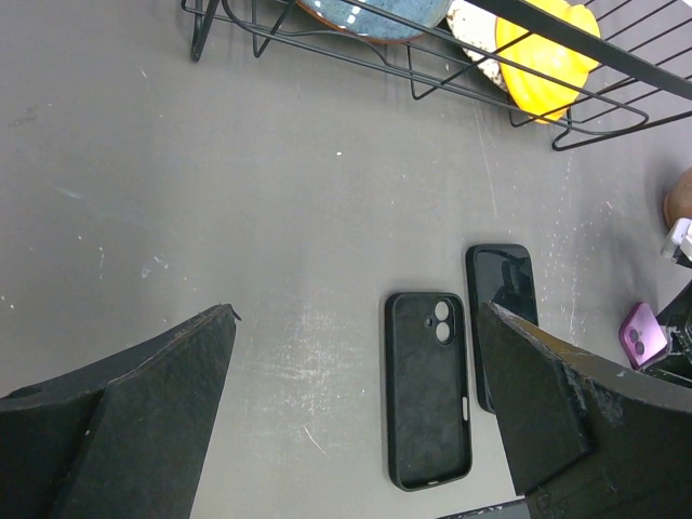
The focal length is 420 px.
The point at column 372, row 112 sits 35.4 cm from the camera.
Seen from the camera, the point at column 191, row 454 lies at a depth of 11.4 cm.
Taking depth into account, the point at column 63, row 127 and the point at column 191, row 454 are 22.3 cm apart.
Between the point at column 63, row 127 and the point at column 342, row 447, the lens is nearest to the point at column 63, row 127.
